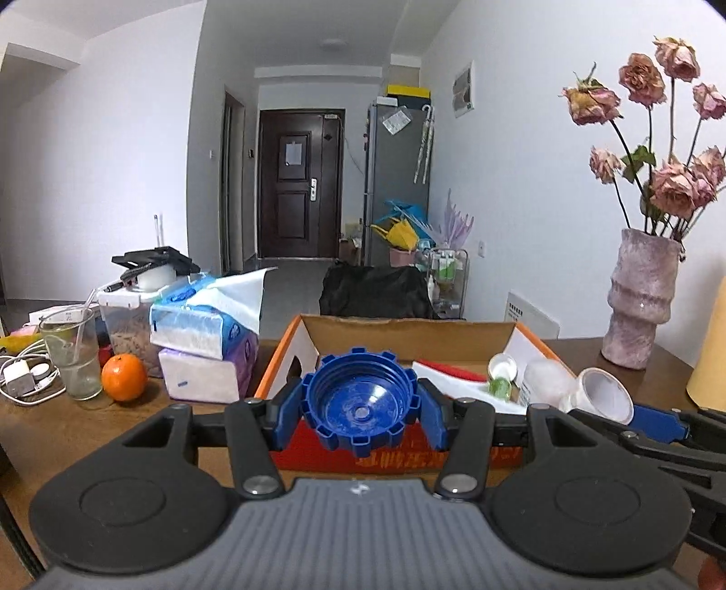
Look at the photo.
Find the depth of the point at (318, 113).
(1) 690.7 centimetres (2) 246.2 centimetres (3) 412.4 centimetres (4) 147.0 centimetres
(3)
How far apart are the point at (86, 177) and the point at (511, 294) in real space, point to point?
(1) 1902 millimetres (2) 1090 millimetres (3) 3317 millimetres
(3)
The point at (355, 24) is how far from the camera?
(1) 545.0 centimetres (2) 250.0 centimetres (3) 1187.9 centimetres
(2)
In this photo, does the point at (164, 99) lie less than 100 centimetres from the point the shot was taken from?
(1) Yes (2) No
(2)
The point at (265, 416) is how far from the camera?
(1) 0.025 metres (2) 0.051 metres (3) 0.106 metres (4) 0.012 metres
(3)
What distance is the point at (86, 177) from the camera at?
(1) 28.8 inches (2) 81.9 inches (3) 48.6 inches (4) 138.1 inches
(2)
